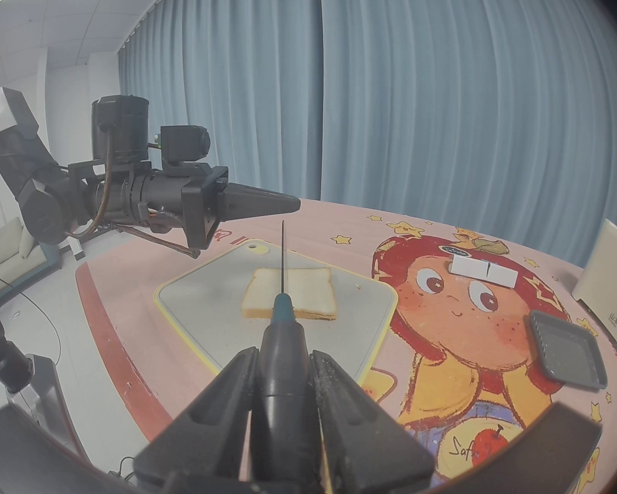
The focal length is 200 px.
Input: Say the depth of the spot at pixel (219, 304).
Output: 20.5 centimetres
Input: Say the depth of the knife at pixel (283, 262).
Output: 28.5 centimetres
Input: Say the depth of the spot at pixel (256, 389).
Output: 6.8 centimetres
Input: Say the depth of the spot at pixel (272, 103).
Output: 100.0 centimetres
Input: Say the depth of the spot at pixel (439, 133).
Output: 73.9 centimetres
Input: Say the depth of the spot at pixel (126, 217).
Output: 14.2 centimetres
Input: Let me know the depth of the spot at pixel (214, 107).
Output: 117.3 centimetres
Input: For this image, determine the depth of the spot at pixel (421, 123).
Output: 74.8 centimetres
